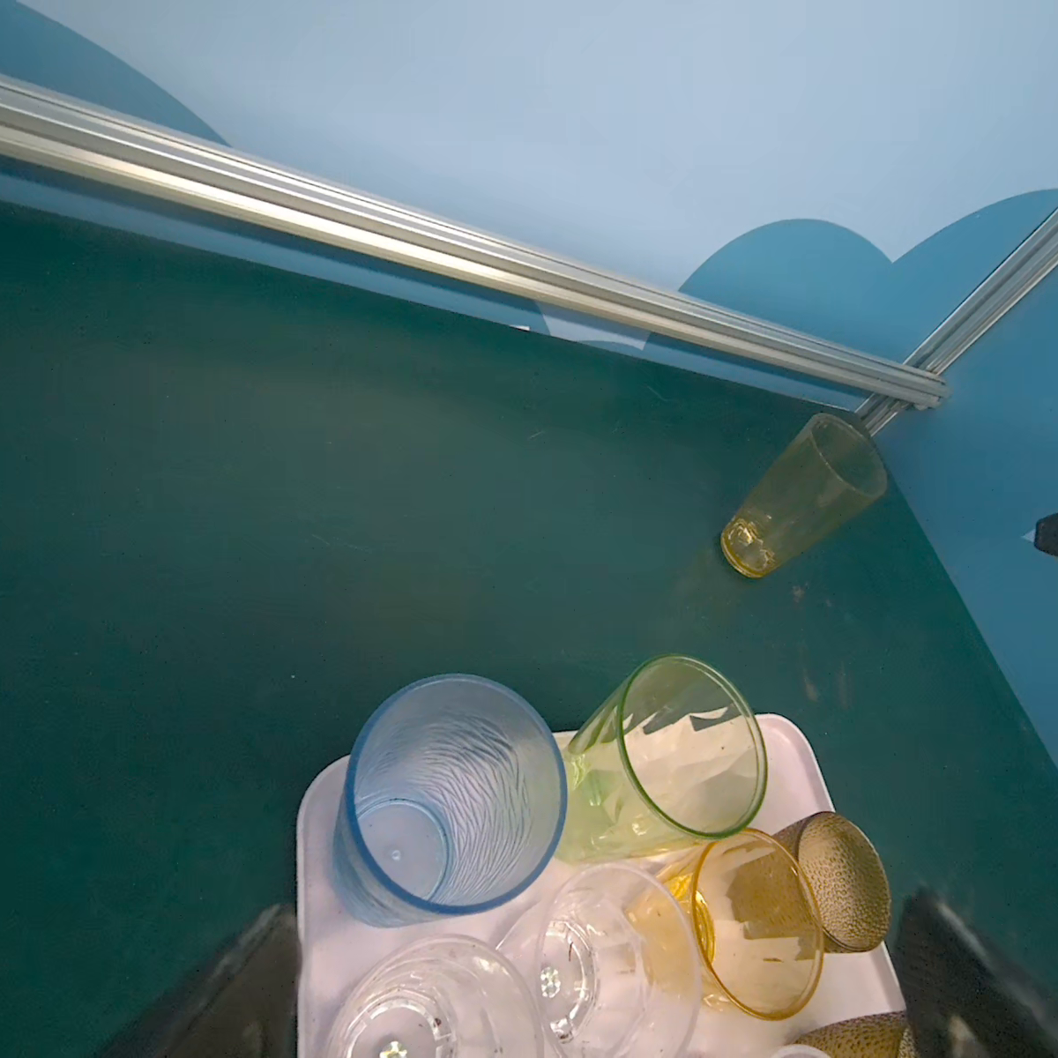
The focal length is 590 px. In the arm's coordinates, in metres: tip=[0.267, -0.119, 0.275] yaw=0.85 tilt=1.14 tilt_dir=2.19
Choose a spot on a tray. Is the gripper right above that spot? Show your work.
Tray: pixel (346, 945)
Spot straight below the gripper: (354, 1007)
Gap right in the picture ≈ -0.007 m
Gap up in the picture ≈ 0.025 m
Picture right, in the arm's axes = (cos(yaw), sin(yaw)) = (cos(0.85), sin(0.85)) = (0.660, 0.751)
Picture up, in the arm's axes = (-sin(yaw), cos(yaw)) = (-0.751, 0.660)
Move = gap right × picture right + gap up × picture up = -0.007 × (0.660, 0.751) + 0.025 × (-0.751, 0.660) = (-0.023, 0.011) m
Goal = tip + move = (0.267, -0.119) + (-0.023, 0.011) = (0.244, -0.108) m
Distance to move = √((-0.023)² + 0.011²) = 0.025 m
Lined up (within 0.02 m)? 0.025 ≥ 0.02, so no
